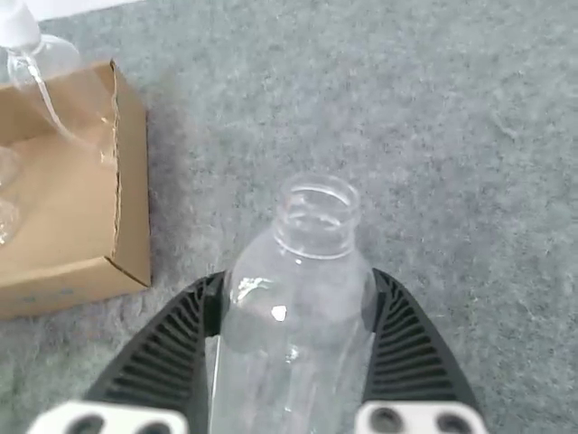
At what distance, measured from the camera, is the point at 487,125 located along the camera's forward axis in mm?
292

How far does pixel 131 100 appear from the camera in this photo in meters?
0.303

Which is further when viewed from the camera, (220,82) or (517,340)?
(220,82)

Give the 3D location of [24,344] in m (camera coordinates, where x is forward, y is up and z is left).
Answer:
(0.253, -0.078, 0.169)

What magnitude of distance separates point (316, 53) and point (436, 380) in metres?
0.312

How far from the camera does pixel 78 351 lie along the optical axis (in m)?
0.247

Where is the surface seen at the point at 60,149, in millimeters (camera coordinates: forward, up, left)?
(325, 54, 188)

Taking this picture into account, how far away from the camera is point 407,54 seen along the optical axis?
13.12 inches

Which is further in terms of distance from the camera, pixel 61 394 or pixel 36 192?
pixel 36 192

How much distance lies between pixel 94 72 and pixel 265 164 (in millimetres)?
136

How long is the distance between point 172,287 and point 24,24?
167 mm

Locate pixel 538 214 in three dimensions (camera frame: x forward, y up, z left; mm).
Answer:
(256, 2, -151)

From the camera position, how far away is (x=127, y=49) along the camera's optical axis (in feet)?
1.242

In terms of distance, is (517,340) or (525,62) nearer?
(517,340)

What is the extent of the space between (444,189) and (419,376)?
202 millimetres

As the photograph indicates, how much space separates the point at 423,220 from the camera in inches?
10.32

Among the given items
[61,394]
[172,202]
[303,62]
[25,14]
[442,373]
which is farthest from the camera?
[303,62]

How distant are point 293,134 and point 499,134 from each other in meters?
0.147

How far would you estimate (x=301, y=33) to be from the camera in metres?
0.360

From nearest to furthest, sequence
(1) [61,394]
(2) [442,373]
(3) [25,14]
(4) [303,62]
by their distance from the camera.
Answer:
(2) [442,373], (3) [25,14], (1) [61,394], (4) [303,62]

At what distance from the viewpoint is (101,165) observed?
312mm

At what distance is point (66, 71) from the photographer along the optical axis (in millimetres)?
249

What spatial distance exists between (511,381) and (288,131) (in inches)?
8.45
